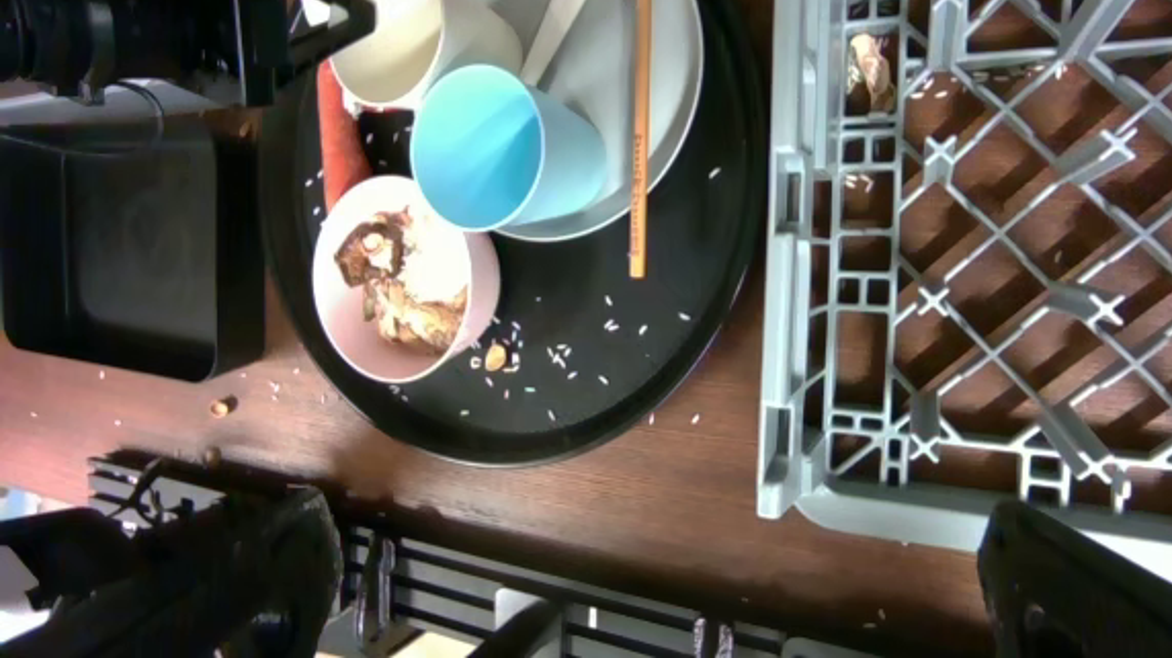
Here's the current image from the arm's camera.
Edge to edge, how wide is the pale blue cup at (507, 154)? The pale blue cup at (507, 154) is roughly 95 millimeters across.
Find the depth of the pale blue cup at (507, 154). The distance between the lens and the pale blue cup at (507, 154) is 359 millimeters.
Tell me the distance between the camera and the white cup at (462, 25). The z-distance from the camera to the white cup at (462, 25) is 334 millimeters.
